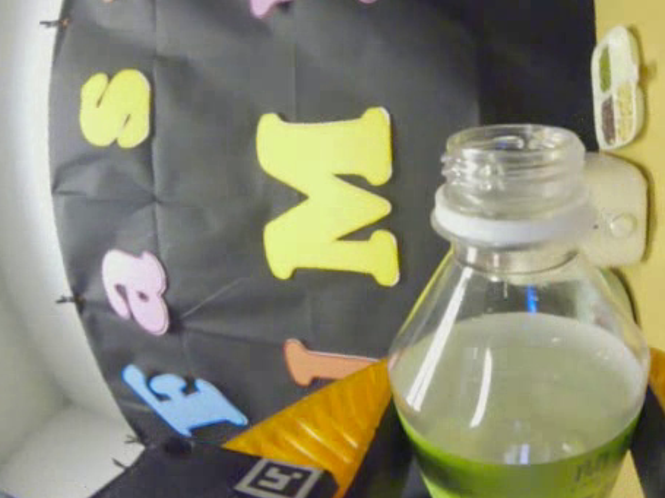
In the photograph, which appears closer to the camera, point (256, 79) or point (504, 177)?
point (504, 177)

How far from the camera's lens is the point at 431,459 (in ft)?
0.345

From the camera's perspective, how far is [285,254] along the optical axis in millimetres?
970

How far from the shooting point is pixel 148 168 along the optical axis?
103.6 centimetres

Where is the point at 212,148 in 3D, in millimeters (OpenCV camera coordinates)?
(-264, -221, 955)

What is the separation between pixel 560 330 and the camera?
87 millimetres

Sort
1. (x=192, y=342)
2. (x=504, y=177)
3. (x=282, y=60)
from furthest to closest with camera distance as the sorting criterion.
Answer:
(x=192, y=342) → (x=282, y=60) → (x=504, y=177)

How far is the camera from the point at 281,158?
90.4 cm

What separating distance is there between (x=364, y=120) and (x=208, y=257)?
49.9 centimetres

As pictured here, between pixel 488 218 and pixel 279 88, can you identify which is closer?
pixel 488 218

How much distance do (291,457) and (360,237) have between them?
31.99 inches

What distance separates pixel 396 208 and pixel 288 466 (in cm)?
79.7

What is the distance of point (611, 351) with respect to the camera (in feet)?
0.283

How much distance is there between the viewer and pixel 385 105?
80.4 centimetres

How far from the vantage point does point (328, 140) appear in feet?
2.816

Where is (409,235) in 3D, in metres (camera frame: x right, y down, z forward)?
(0.144, -0.029, 0.871)

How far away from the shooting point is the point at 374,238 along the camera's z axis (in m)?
0.890

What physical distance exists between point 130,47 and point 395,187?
0.762 m

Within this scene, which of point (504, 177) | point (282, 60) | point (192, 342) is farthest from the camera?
point (192, 342)

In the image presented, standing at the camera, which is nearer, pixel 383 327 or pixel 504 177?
pixel 504 177

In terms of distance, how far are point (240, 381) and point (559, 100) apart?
3.428 ft

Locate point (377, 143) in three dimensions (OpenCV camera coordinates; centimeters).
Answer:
(7.8, -21.4, 82.5)

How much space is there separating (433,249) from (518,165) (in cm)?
79.5
